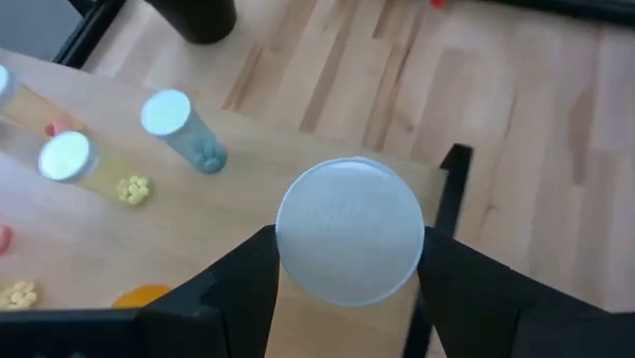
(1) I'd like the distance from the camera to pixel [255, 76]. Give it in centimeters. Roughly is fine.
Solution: Estimated at 42 centimeters.
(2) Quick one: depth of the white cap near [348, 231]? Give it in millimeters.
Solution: Somewhere near 99 millimeters.
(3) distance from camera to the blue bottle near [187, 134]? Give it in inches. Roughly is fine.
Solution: 7 inches from the camera.
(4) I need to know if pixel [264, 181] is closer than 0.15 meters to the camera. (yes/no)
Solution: no
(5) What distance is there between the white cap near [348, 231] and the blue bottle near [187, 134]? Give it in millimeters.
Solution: About 113 millimeters.
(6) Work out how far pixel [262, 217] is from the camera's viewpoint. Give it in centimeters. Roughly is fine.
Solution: About 21 centimeters from the camera.
